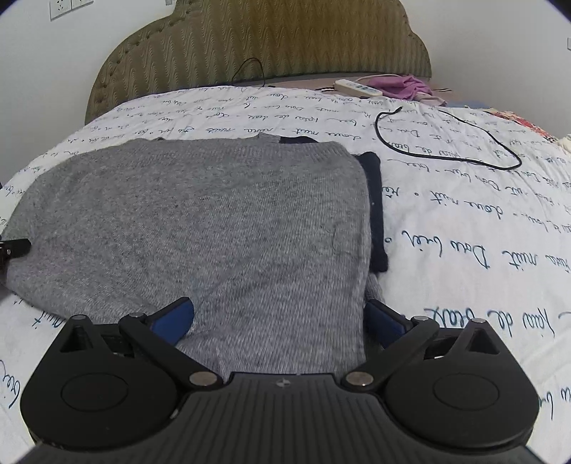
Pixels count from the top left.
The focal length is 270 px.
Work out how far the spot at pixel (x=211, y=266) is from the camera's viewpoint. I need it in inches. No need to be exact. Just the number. 7
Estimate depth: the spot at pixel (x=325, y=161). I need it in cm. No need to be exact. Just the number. 24
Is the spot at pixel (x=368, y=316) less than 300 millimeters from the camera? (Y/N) Y
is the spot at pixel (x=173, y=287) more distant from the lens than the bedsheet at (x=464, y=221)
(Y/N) N
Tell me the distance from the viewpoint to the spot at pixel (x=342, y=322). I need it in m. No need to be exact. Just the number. 0.14
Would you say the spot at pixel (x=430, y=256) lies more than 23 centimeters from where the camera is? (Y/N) N
